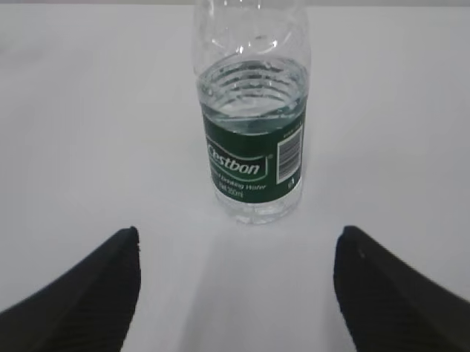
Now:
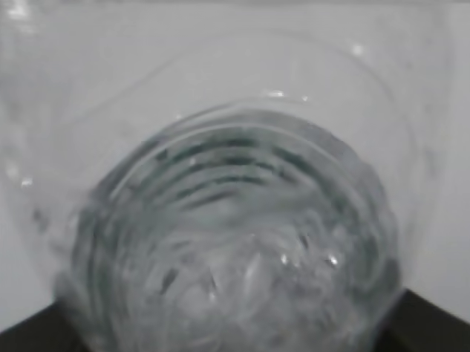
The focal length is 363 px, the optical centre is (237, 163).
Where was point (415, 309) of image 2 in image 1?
on the gripper
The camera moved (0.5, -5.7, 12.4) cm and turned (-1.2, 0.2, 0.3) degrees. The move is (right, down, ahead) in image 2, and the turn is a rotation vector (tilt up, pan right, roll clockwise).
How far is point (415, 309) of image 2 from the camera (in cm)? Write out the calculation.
In image 1: it moves with the camera, so can't triangulate
Depth ≈ 7.2 cm
